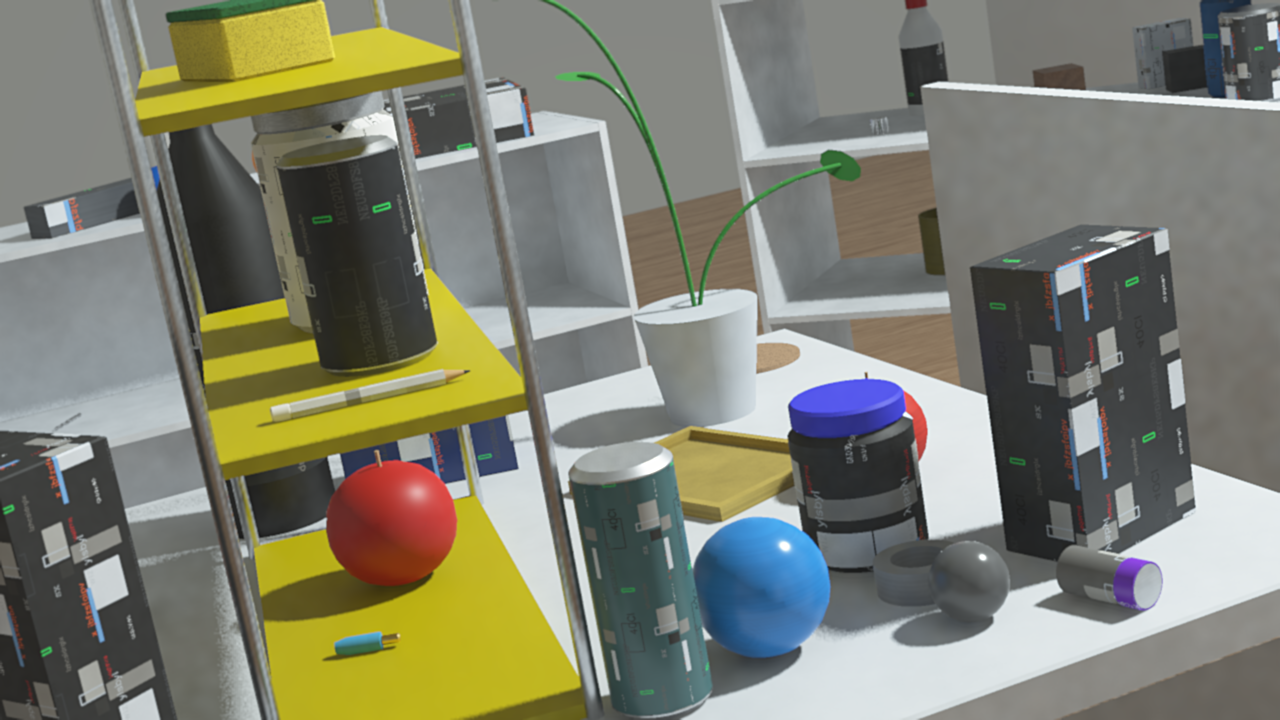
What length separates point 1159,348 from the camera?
1070mm

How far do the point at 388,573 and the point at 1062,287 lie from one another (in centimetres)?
44.3

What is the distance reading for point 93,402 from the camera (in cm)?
246.4

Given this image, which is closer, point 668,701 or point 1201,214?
point 668,701

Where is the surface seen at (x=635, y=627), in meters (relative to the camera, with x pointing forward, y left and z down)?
(0.941, 0.002, 0.133)

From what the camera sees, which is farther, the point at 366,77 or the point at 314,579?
the point at 314,579

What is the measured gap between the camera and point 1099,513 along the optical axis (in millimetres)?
1050

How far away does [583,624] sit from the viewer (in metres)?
0.96

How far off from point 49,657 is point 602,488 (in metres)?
0.27

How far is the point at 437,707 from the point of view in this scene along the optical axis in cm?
100.0

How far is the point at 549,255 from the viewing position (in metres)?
2.68

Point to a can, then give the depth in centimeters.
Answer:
(641,580), 93.4 centimeters

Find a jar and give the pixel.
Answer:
(856, 471)

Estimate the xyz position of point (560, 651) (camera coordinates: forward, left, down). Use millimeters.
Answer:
(1045, 44, 161)

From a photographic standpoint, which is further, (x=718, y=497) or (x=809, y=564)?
(x=718, y=497)

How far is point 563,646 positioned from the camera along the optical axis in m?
1.07

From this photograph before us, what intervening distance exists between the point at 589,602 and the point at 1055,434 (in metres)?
0.29

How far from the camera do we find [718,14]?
2.44 metres

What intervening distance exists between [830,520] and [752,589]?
0.14m
